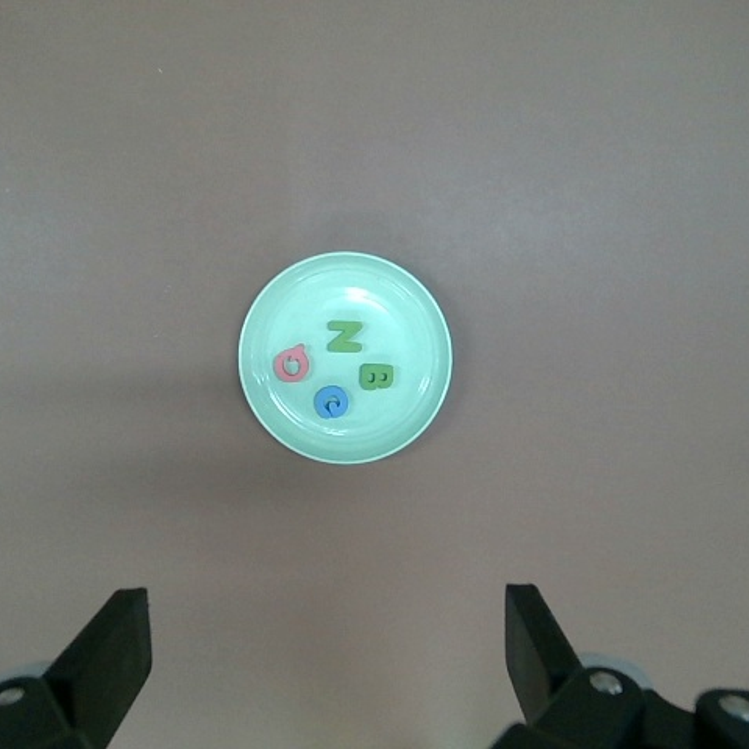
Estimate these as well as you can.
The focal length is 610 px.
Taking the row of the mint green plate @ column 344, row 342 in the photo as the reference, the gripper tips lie below it.
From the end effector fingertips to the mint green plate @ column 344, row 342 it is 426 millimetres.
